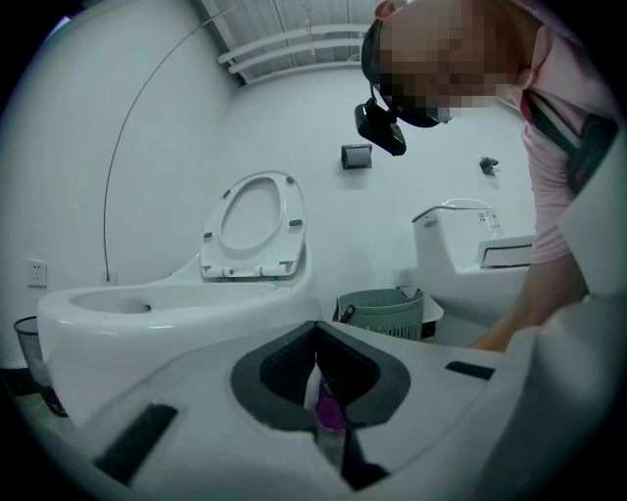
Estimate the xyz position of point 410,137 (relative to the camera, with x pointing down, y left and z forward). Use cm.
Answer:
(-79.6, -69.3, 78.8)

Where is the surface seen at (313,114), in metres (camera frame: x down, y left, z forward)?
(-1.052, 0.004, 0.921)

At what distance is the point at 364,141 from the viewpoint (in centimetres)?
83.0

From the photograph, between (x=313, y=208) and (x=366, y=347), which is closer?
(x=366, y=347)

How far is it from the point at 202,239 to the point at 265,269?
281mm

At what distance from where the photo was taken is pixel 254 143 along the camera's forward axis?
0.961 meters

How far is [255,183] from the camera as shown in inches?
21.17

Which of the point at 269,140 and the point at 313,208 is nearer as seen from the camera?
the point at 313,208

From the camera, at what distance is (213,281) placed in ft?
1.309

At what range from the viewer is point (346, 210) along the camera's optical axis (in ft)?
2.606

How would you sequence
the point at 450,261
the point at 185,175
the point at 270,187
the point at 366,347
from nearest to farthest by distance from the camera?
1. the point at 366,347
2. the point at 450,261
3. the point at 270,187
4. the point at 185,175

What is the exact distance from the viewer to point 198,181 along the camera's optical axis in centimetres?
86.8

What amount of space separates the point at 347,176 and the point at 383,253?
49.6cm

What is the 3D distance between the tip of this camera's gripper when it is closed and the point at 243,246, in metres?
0.383

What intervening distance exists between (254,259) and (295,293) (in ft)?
0.760

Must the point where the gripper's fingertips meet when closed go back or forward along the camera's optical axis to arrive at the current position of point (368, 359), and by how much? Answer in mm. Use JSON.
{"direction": "back", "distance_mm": 54}

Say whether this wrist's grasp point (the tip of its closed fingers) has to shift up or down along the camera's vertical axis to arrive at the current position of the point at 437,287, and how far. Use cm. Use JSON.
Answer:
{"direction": "down", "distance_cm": 7.7}

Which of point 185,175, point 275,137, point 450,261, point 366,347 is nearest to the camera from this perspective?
point 366,347

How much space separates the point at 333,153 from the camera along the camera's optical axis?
84.9cm

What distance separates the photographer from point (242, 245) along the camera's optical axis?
42.8 centimetres

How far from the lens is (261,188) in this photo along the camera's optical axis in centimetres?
53.4

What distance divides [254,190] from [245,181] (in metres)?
0.056

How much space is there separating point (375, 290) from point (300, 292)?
58.5 centimetres

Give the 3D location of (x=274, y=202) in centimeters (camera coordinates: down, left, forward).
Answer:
(-16.2, 13.4, 48.8)

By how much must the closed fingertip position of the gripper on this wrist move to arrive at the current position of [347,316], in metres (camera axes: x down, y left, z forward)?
(0.168, -0.102, 0.339)

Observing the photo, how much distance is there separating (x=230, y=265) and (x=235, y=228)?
0.149 m
